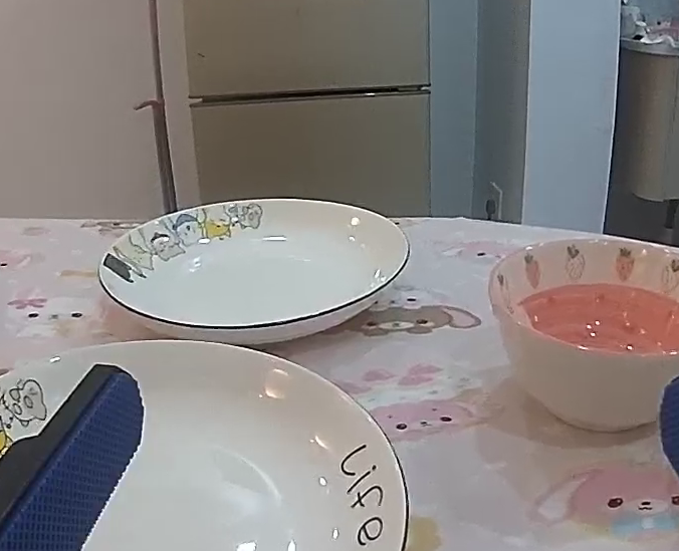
Input: is the strawberry bowl near (x=616, y=327) further away than 64 centimetres from cam
(Y/N)
Output: N
Input: Between the strawberry bowl near (x=616, y=327) and the surface at (x=485, y=330), how far is it?
Output: 7.9 centimetres
Input: Can you tell how far the surface at (x=392, y=243) is from the camera?
Output: 42.6 centimetres
